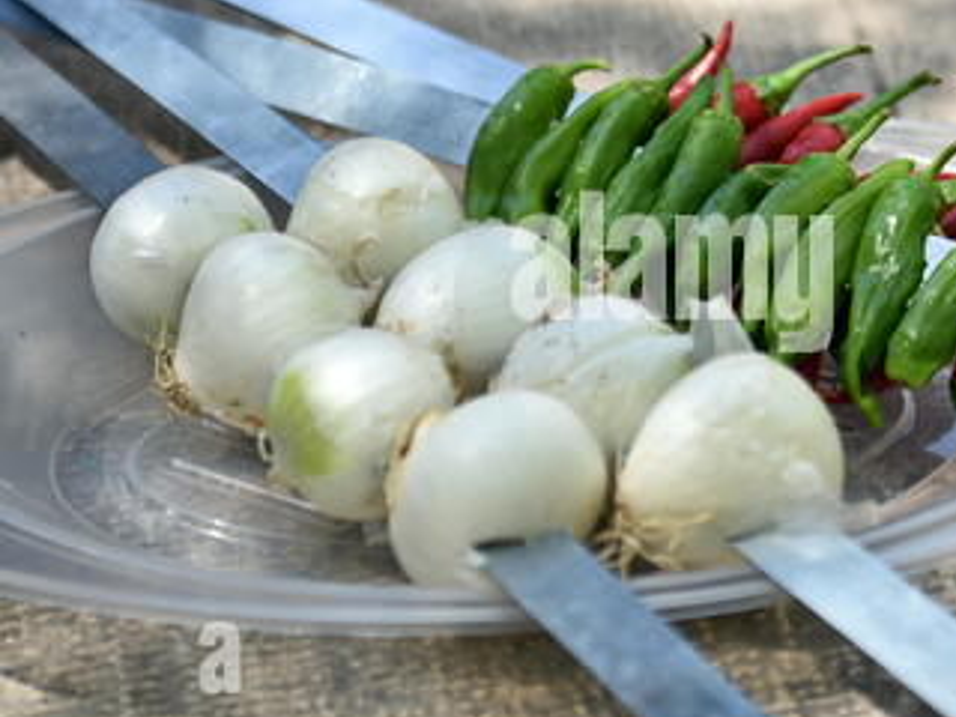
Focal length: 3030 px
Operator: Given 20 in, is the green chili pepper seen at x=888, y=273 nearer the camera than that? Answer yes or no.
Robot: No.
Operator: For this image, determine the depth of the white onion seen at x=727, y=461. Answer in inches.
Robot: It's roughly 26.6 in from the lens.
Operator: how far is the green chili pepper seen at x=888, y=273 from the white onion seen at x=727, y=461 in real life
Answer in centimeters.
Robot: About 8.6 cm.
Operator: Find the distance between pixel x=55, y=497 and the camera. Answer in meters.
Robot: Estimated at 0.738 m.
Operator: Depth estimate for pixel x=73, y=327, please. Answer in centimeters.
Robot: It's about 78.8 cm away.
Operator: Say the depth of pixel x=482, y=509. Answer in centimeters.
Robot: 66.7 cm or so.
